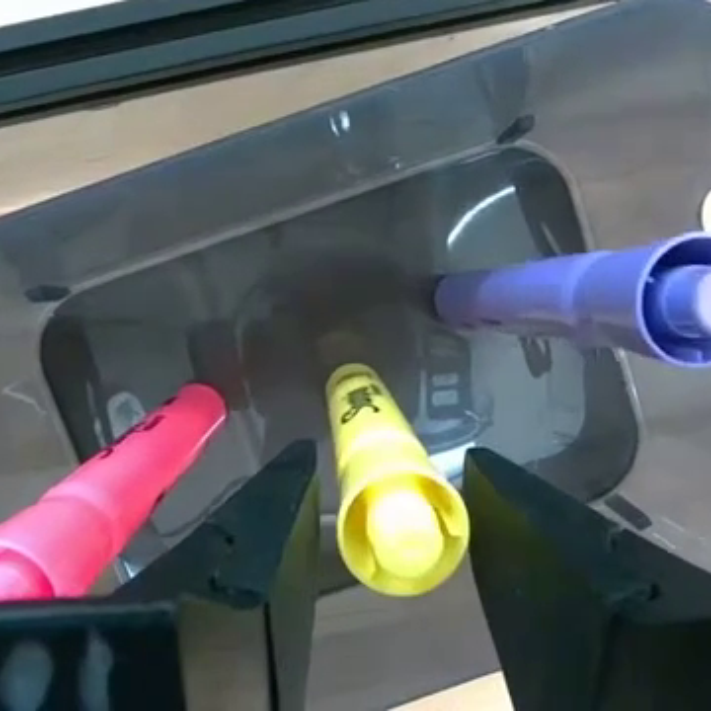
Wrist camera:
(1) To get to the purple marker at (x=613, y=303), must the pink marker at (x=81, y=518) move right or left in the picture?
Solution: Right.
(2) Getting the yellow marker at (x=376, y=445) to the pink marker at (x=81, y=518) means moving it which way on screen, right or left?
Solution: Left.
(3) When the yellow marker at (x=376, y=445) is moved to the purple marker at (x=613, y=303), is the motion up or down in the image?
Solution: Up.
